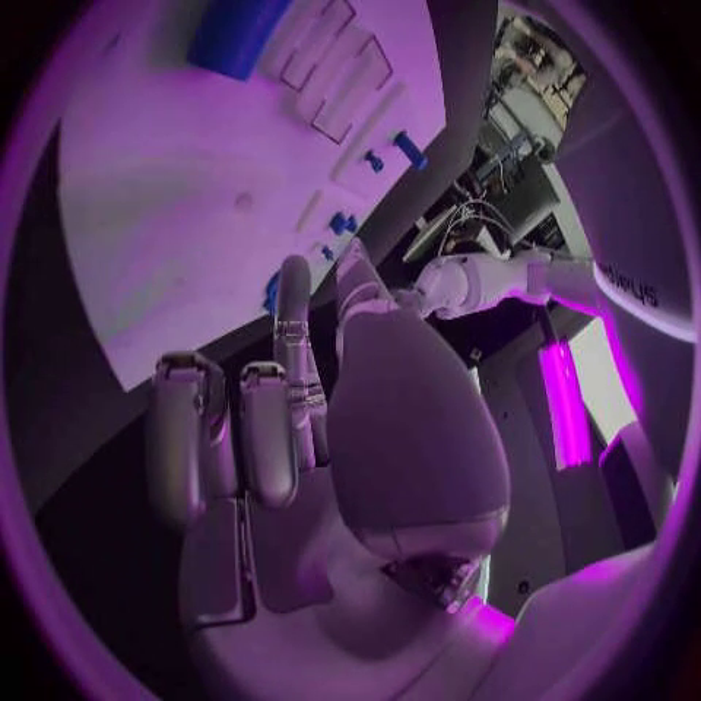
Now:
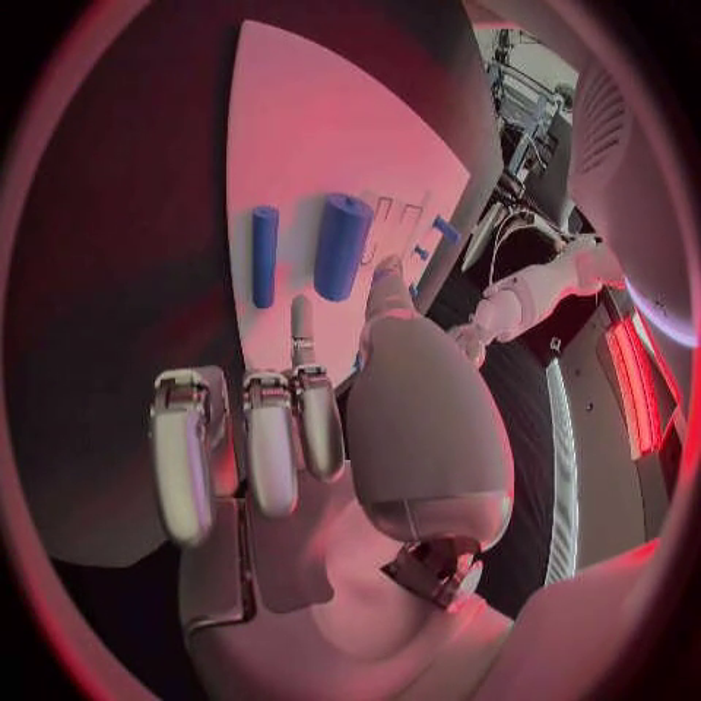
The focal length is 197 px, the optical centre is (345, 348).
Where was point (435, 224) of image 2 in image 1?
[400, 141]
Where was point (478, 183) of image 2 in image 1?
[449, 149]
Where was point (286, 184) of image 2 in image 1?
out of view
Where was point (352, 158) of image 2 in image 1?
out of view
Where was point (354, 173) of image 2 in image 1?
out of view
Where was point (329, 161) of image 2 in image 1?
out of view
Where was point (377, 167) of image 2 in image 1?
out of view
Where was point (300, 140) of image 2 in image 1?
out of view
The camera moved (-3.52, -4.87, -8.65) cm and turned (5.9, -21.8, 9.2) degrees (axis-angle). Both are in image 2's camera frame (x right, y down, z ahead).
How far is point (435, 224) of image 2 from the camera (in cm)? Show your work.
Same point in image 1: (400, 141)
Lens distortion: too large to triangulate
Depth by eye ≈ 25.3 cm
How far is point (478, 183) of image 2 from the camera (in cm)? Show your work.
Same point in image 1: (449, 149)
Lens distortion: too large to triangulate
Depth by eye ≈ 33.2 cm
